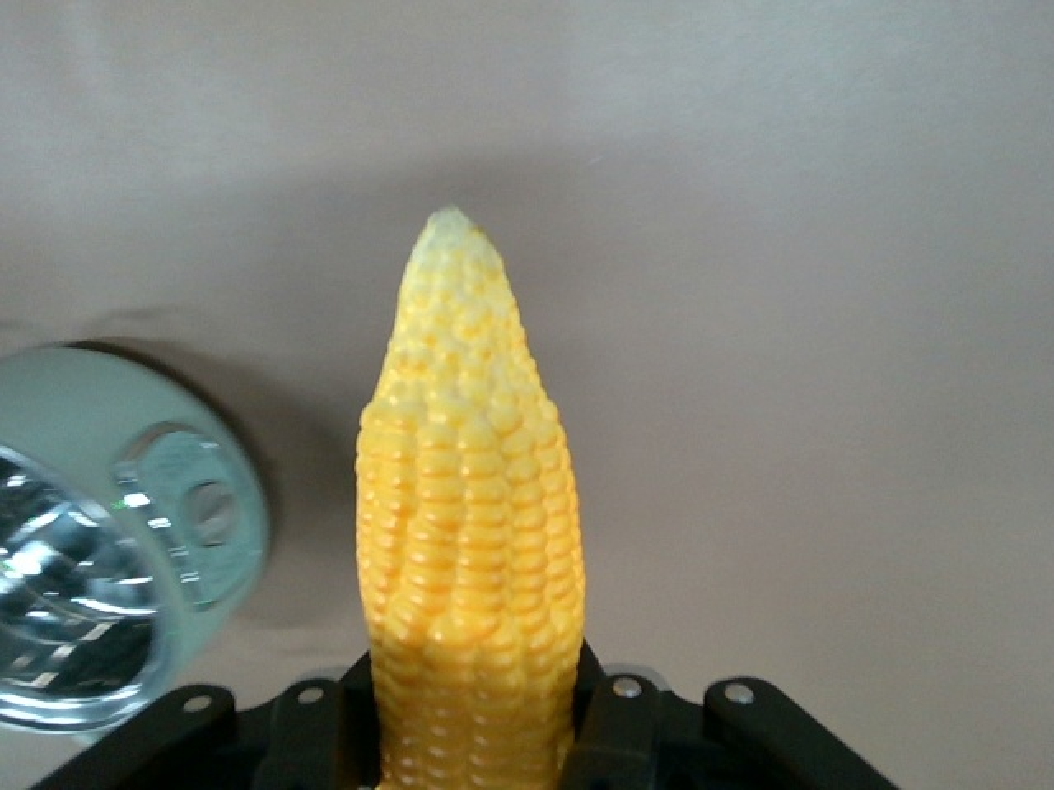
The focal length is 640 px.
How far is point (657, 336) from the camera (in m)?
0.407
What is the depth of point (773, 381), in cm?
41.0
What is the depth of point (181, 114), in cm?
38.6
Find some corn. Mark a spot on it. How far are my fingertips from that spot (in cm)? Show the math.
Where the fingertips would meet: pixel (489, 629), depth ≈ 16.4 cm
Corn: pixel (466, 530), depth ≈ 11.7 cm
Forward = object depth - fingertip depth = 11.7 - 16.4 = -4.7 cm
Right of the fingertips ≈ -0.1 cm
Down from the fingertips ≈ -3.5 cm
Total distance = √(forward² + right² + down²) = √((-4.7)² + (-0.1)² + (-3.5)²) = 5.9 cm
